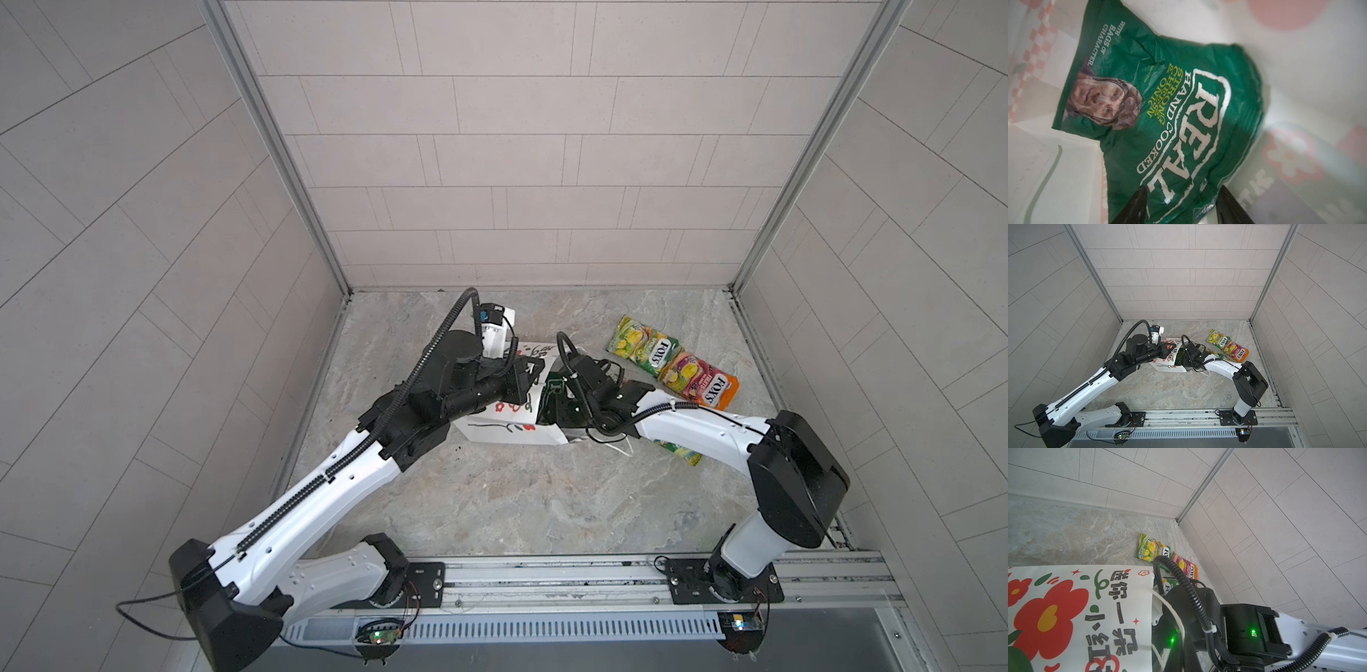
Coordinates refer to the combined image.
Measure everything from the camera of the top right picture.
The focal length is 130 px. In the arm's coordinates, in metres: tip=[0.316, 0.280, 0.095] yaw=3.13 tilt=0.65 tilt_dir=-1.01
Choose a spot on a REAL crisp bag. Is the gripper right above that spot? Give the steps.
REAL crisp bag: pixel (1163, 97)
Going straight down, the gripper lands at: (1183, 187)
Error right in the picture ≈ -0.026 m
Error up in the picture ≈ 0.075 m
Picture right, in the arm's axes = (cos(yaw), sin(yaw)) = (cos(3.13), sin(3.13)) = (-1.000, 0.012)
Picture up, in the arm's axes = (-sin(yaw), cos(yaw)) = (-0.012, -1.000)
Move = error right × picture right + error up × picture up = -0.026 × (-1.000, 0.012) + 0.075 × (-0.012, -1.000) = (0.025, -0.075) m
Target = tip + move = (0.316, 0.280) + (0.025, -0.075) = (0.341, 0.205) m
Distance to move = √(0.025² + (-0.075)²) = 0.079 m
Lined up (within 0.02 m)? 0.079 ≥ 0.02, so no
